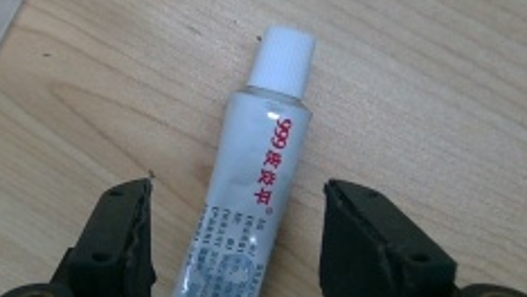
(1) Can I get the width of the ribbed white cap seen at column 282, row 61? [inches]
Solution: 0.5 in
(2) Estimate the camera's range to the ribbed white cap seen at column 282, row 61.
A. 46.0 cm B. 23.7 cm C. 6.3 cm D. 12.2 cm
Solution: D.
